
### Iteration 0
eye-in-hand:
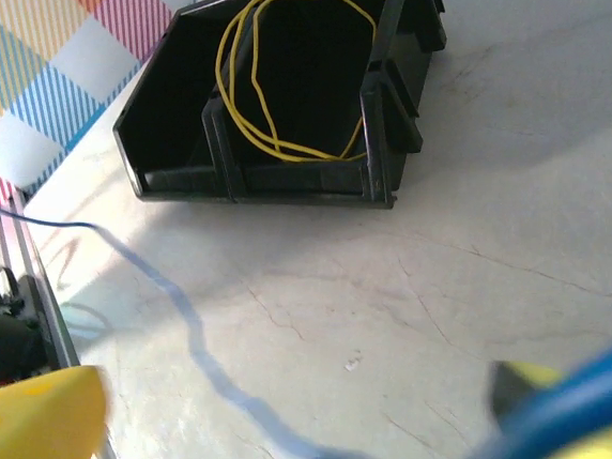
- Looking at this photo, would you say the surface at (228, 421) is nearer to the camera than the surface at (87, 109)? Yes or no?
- Yes.
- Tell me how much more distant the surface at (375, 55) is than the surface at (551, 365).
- Around 0.033 m deeper.

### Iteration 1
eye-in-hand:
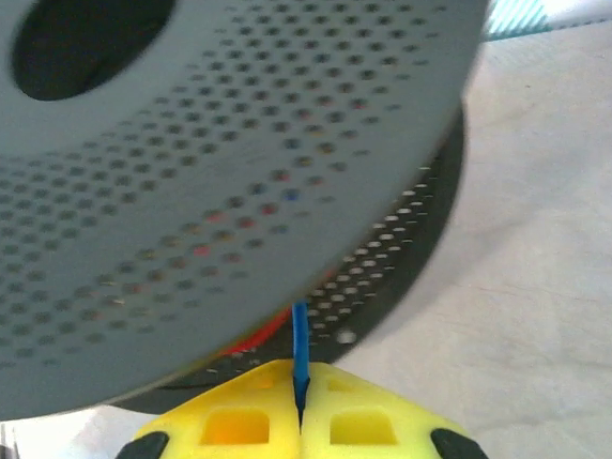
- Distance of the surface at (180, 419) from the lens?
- Somewhere near 0.067 m.
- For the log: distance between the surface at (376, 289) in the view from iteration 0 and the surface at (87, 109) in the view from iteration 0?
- Straight line: 0.560 m.
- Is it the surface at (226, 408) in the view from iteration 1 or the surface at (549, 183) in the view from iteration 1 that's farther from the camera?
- My answer is the surface at (549, 183) in the view from iteration 1.
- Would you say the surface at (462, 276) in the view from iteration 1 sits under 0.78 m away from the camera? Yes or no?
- Yes.
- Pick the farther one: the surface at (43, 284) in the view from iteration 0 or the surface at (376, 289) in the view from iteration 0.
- The surface at (43, 284) in the view from iteration 0 is the farther one.
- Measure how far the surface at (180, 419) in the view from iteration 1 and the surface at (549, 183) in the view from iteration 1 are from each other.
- That's roughly 0.344 m.
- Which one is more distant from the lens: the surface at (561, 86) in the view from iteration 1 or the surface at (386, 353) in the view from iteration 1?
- The surface at (561, 86) in the view from iteration 1 is further away.
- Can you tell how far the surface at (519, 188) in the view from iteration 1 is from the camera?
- 0.343 m, roughly.
